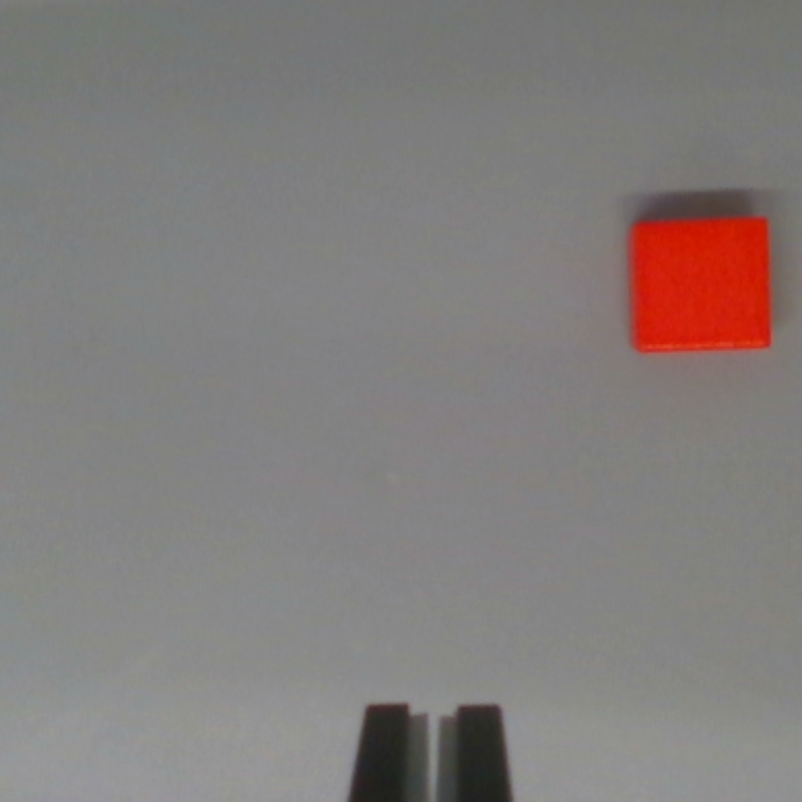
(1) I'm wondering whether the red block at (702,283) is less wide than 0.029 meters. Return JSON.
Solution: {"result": false}
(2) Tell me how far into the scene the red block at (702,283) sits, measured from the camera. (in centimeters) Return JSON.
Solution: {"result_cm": 42.6}
